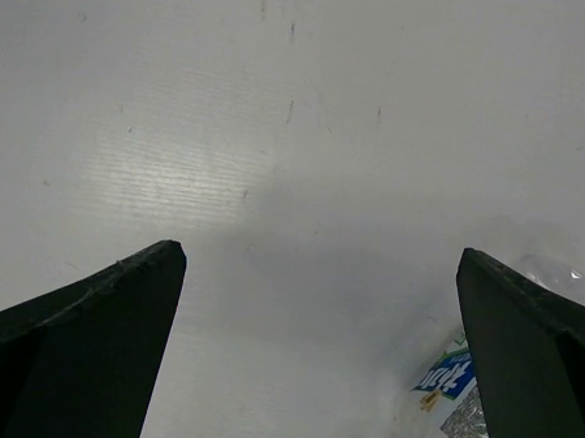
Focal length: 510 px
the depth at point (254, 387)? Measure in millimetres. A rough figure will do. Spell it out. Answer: three hundred sixty-five millimetres
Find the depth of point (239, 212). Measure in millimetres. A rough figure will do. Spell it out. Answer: three hundred sixty-one millimetres
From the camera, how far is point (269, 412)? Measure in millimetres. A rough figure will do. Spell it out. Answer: three hundred sixty-six millimetres
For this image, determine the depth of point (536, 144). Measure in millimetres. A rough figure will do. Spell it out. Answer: three hundred seventy millimetres
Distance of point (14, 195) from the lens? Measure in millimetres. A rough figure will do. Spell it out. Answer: three hundred fifty-three millimetres
